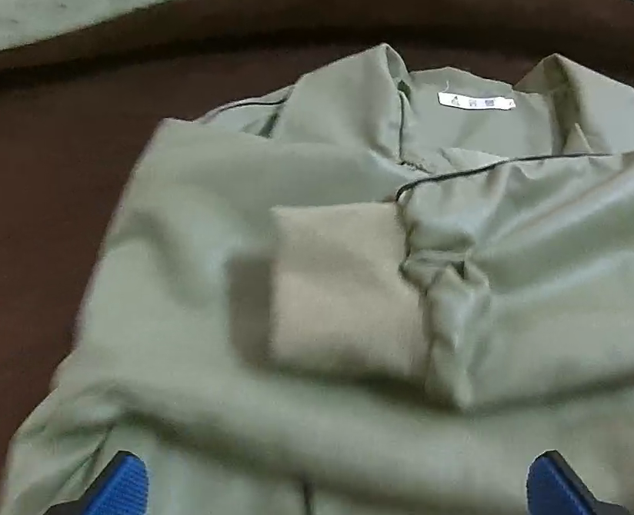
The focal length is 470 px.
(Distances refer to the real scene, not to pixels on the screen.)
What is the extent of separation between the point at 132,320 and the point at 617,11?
0.490 m

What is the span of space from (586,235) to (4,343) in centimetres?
33.5

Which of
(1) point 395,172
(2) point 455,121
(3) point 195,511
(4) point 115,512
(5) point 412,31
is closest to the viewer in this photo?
(4) point 115,512

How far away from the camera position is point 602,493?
15.7cm

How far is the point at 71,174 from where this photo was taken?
0.336 metres

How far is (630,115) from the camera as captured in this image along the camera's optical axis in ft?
0.953

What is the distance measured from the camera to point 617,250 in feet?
0.724

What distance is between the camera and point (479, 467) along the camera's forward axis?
0.173 metres

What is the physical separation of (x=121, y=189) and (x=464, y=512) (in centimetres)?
29.4

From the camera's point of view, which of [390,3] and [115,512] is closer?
[115,512]

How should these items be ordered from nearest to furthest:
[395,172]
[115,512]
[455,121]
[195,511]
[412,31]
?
[115,512]
[195,511]
[395,172]
[455,121]
[412,31]

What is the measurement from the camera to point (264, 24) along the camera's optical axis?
0.418 meters

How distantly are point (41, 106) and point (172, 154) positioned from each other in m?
0.265

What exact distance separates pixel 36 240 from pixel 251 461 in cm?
22.7

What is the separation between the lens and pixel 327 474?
0.174 metres

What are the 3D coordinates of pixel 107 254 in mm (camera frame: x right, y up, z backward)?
(-118, 5, -249)

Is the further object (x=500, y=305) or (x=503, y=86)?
(x=503, y=86)

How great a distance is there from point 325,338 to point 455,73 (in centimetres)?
28.8

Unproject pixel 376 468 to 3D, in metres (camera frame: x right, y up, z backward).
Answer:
(0.024, -0.084, -0.175)

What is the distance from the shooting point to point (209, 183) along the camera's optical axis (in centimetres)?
25.9

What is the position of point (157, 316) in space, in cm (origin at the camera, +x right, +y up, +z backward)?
(-7.9, -2.8, -22.3)

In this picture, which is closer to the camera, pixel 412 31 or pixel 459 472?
pixel 459 472

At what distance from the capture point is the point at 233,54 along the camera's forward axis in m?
0.433
